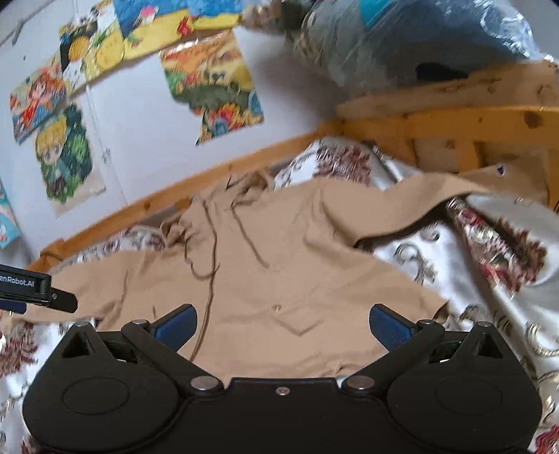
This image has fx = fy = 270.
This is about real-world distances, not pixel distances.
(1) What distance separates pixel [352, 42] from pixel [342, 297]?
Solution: Roughly 48.2 centimetres.
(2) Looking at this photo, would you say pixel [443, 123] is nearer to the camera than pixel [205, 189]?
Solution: Yes.
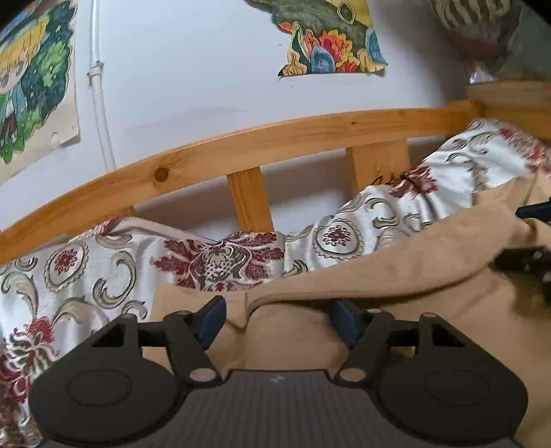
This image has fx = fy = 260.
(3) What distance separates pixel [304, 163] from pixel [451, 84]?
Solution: Roughly 49.2 centimetres.
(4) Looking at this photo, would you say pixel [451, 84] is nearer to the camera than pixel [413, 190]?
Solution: No.
